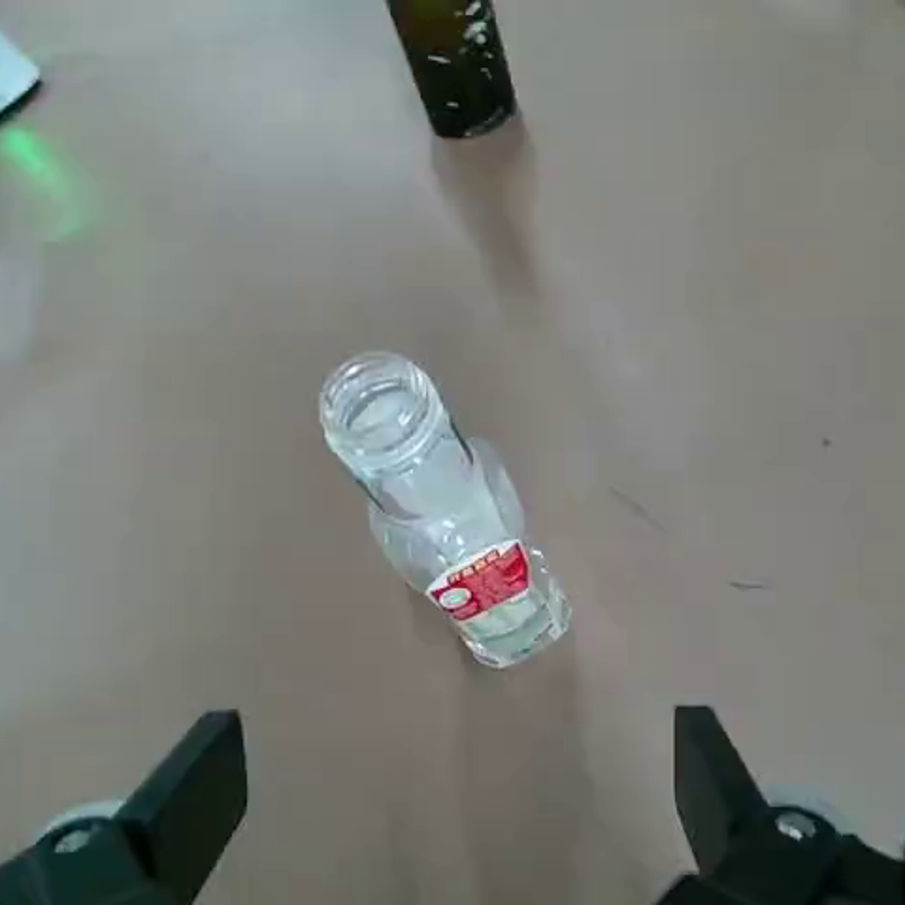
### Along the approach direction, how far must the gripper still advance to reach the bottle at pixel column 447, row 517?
12.3 centimeters.

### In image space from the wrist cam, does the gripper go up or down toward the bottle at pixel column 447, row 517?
Up.

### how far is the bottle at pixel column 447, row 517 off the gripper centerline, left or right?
Left 1.4 centimeters.

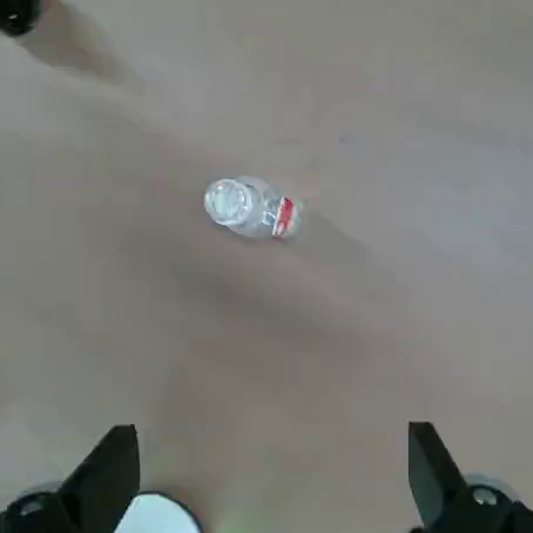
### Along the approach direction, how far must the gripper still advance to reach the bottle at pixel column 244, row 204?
27.6 centimeters.

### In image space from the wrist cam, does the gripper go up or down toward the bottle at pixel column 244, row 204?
Up.

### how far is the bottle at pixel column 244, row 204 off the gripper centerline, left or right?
Left 4.6 centimeters.

